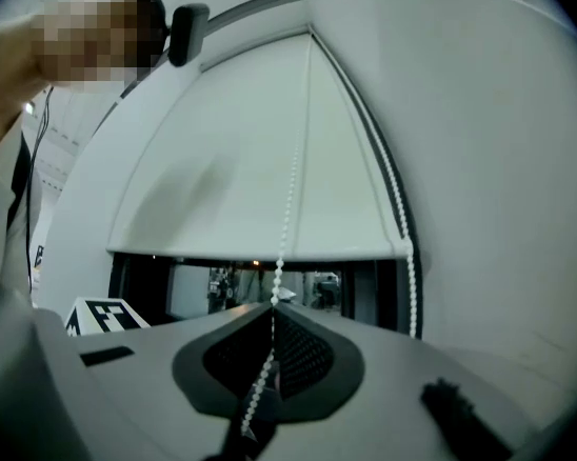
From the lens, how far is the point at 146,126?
430 mm

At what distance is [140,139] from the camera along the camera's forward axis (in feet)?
1.365

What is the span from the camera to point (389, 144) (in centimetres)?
22.6

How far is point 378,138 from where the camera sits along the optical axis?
0.766 ft

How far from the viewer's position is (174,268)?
53.7 cm

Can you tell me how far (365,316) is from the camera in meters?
0.205

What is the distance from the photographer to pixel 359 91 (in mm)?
279

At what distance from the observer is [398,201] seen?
19.5 centimetres

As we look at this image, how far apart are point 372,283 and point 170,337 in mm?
241

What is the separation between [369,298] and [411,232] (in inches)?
4.29

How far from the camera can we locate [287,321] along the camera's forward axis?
86 mm

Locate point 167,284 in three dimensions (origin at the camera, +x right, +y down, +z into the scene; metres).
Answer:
(-0.471, 0.222, 0.514)

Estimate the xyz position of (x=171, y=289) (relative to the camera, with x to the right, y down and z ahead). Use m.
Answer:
(-0.458, 0.242, 0.515)

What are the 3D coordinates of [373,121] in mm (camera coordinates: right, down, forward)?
(163, -201, 244)
